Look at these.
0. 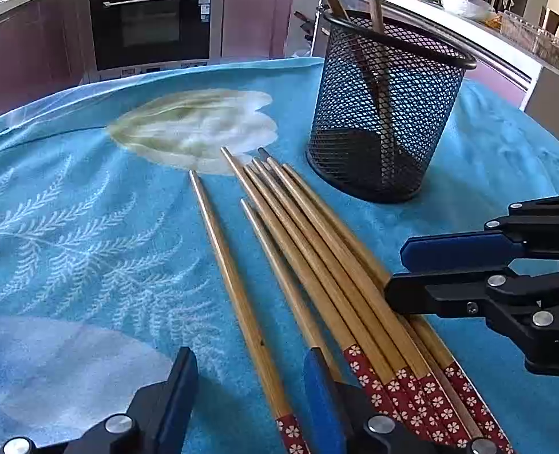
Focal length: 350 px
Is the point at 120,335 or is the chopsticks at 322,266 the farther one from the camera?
The chopsticks at 322,266.

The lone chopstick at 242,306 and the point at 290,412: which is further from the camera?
The lone chopstick at 242,306.

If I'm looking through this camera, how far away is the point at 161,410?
77 mm.

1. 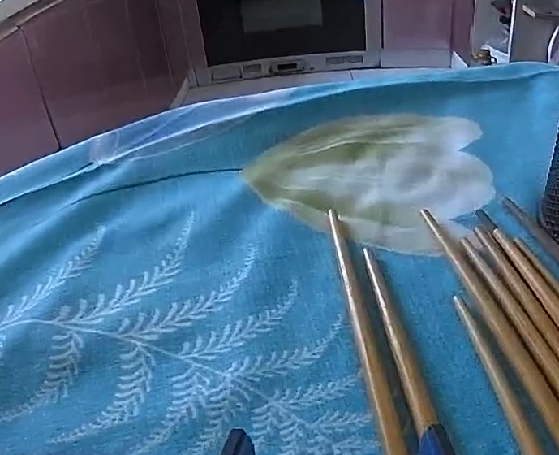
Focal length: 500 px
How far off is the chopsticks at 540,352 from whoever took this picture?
145 mm.

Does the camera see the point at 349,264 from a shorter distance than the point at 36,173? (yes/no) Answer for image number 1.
Yes.

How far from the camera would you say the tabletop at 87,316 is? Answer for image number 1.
189 mm.

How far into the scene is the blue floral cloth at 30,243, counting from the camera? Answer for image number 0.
149 mm.

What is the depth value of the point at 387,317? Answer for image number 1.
169 mm.

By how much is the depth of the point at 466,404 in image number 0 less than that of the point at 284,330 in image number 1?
56 mm.

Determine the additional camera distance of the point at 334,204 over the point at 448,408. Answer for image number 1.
87 mm.

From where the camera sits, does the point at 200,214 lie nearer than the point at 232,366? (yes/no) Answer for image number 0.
No.

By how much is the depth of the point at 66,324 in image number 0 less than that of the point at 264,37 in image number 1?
2152 mm.

